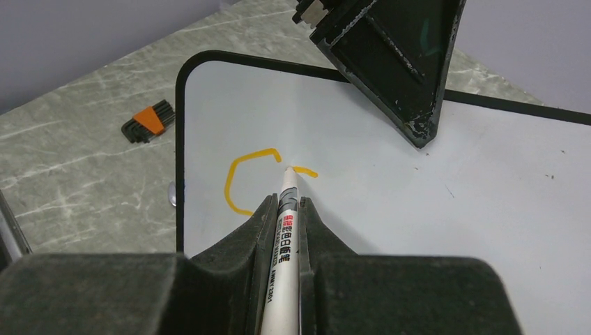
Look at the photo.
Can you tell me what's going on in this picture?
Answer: A gripper holds a marker against a white board with a dark border, where there are curved orange-yellow lines, while a black object hangs over the board's top edge.
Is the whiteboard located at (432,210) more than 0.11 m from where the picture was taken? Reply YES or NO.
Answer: YES.
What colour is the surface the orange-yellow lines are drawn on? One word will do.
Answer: White
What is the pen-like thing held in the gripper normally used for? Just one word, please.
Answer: Drawing
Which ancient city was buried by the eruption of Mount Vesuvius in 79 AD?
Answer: Pompeii was buried by that eruption.
